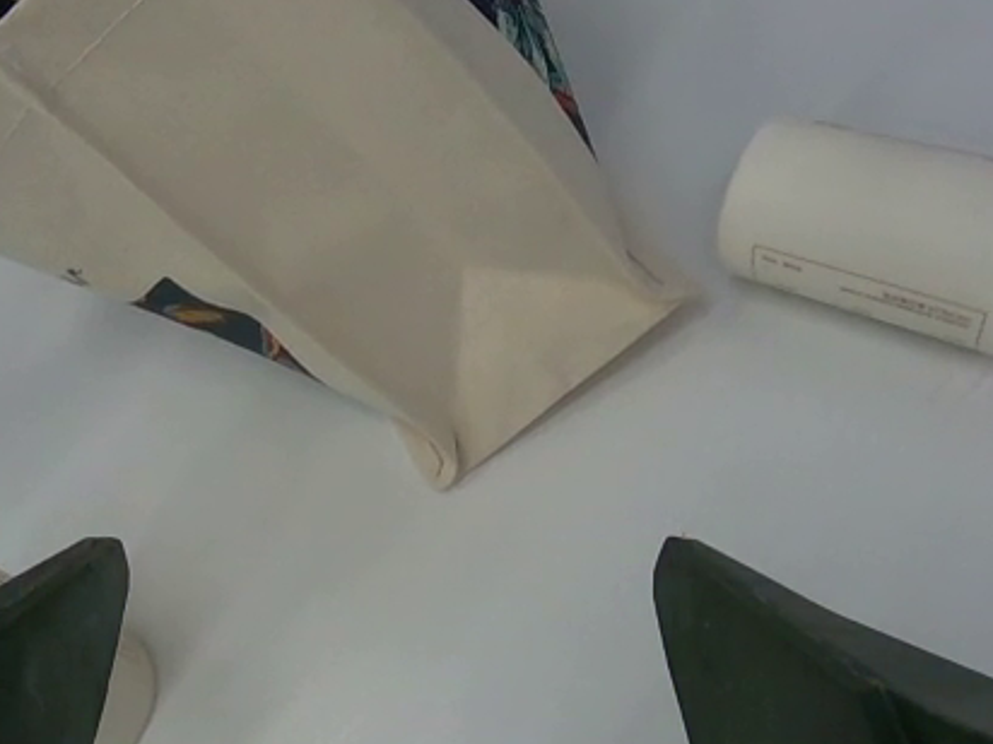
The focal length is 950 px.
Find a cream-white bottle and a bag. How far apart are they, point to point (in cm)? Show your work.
Cream-white bottle: at (970, 249), depth ≈ 34.0 cm
Bag: at (278, 116), depth ≈ 34.9 cm
Difference across the image ≈ 25.7 cm
Depth difference = 34.9 - 34.0 = 0.9 cm
Distance = √(difference across the image² + depth difference²) = √(25.7² + 0.9²) = 25.7 cm
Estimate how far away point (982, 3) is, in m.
0.462
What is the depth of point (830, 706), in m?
0.089
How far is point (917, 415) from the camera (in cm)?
38.1
